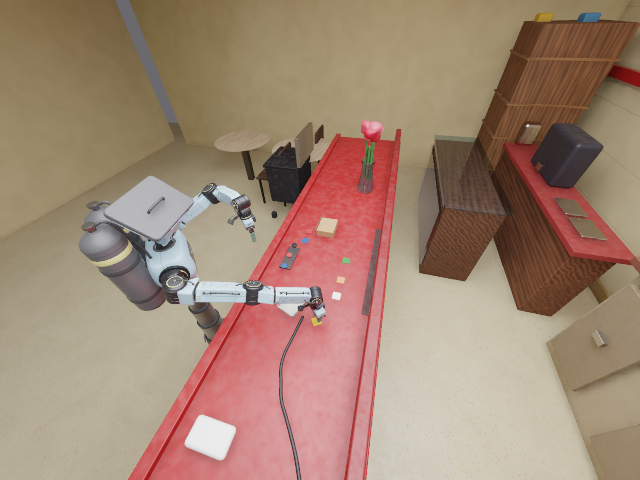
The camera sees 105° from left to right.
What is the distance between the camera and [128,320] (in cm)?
252.5

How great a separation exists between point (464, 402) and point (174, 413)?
204.3 cm

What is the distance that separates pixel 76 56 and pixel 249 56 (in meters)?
2.742

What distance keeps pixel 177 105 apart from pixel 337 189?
16.251 ft

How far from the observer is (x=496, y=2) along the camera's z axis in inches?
121.59

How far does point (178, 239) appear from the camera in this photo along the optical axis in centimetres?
120.4

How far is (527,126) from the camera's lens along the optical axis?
304.6cm

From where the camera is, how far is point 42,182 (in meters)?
3.826

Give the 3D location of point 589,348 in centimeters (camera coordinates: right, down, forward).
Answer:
(194.7, 78.4, 177.2)

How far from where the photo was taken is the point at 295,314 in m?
1.372

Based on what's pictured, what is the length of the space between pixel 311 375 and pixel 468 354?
5.776 feet

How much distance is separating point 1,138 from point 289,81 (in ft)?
13.727

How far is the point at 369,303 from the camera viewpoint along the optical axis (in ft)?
4.662

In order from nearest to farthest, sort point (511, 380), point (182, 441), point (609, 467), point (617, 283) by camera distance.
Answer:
1. point (182, 441)
2. point (609, 467)
3. point (511, 380)
4. point (617, 283)

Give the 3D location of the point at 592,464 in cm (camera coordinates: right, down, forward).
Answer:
(184.1, 151.6, 165.6)

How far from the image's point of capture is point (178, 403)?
1.061 m

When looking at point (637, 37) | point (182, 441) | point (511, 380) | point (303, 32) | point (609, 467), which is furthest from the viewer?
point (303, 32)

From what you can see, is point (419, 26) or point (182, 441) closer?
point (182, 441)

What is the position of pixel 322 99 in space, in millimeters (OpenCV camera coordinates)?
(45, -2515, 4390)

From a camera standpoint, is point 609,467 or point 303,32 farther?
point 303,32

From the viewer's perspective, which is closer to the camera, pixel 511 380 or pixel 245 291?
pixel 245 291

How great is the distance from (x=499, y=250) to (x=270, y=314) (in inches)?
118.65

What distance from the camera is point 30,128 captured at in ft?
11.814
